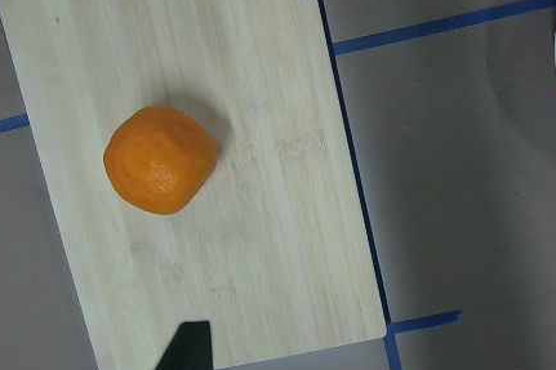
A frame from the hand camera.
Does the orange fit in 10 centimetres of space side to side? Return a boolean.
True
